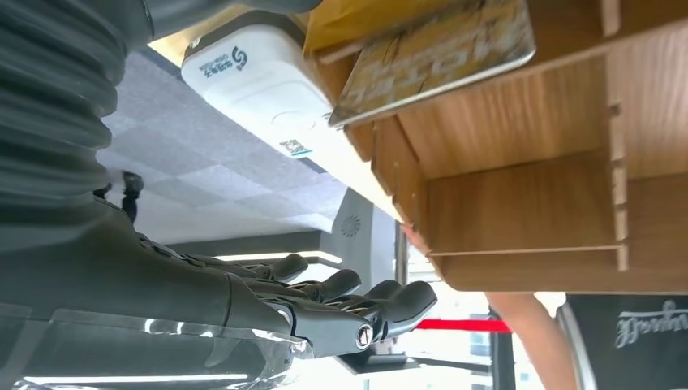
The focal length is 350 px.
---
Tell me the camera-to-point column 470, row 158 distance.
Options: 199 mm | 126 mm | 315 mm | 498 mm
199 mm
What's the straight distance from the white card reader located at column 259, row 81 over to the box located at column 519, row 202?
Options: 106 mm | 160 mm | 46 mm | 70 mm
160 mm
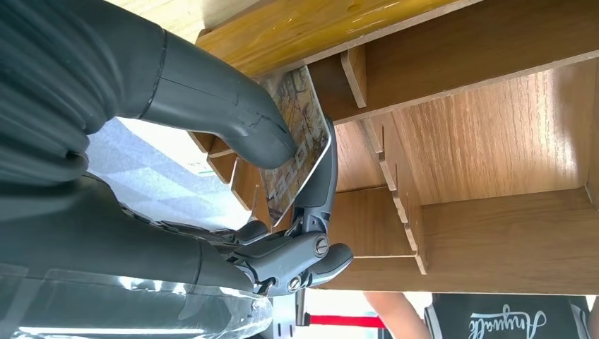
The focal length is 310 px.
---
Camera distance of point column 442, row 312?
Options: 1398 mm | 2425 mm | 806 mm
806 mm
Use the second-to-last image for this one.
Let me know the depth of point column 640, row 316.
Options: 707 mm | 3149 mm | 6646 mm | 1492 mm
707 mm
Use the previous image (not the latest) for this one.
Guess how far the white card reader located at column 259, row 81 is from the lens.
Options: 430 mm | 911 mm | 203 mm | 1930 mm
203 mm
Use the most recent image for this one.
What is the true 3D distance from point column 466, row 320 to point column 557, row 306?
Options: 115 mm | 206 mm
206 mm
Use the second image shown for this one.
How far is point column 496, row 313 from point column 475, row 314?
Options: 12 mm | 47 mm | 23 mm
47 mm
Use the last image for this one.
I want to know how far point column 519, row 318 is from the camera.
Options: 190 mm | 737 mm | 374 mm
737 mm
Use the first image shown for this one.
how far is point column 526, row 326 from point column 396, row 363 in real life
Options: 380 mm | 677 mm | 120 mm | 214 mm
677 mm
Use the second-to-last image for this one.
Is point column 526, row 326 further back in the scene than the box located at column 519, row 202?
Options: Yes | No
Yes
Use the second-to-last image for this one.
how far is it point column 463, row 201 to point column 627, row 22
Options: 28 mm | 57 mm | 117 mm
117 mm
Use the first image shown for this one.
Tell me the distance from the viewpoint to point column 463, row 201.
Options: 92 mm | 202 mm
202 mm
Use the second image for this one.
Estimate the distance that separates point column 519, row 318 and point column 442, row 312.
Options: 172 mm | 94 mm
172 mm
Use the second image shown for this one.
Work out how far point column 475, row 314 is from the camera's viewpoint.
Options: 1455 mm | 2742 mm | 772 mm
772 mm
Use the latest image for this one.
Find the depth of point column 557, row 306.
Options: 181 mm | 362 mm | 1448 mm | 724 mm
724 mm
